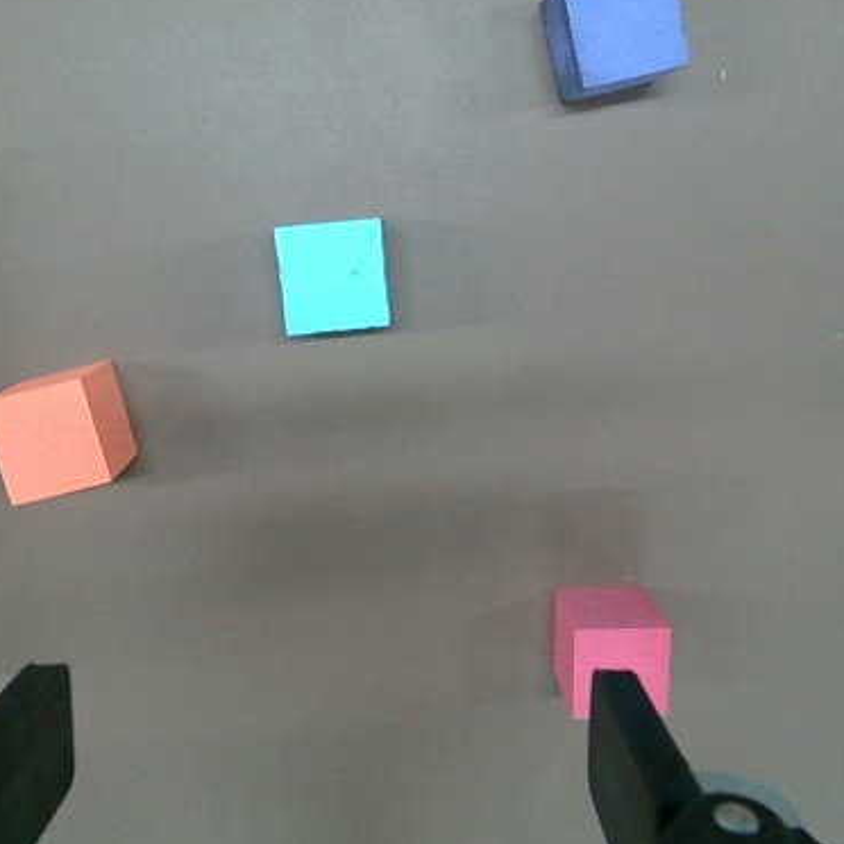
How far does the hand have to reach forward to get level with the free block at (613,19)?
~12.4 in
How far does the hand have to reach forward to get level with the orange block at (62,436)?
~12.9 in
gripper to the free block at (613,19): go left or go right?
right
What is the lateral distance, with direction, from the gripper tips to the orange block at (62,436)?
6.9 in left
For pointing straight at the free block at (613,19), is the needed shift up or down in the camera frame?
up
